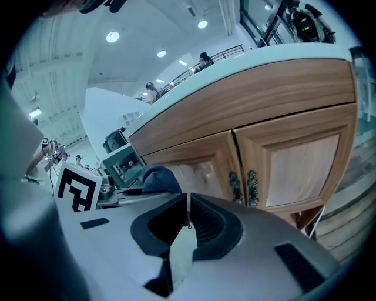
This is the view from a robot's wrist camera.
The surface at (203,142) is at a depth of 15.4 cm.
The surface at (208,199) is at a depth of 8.8 cm.
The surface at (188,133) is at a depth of 15.8 cm.
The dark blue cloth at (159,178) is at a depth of 16.5 cm.
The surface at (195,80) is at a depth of 11.1 cm.
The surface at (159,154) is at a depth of 22.1 cm.
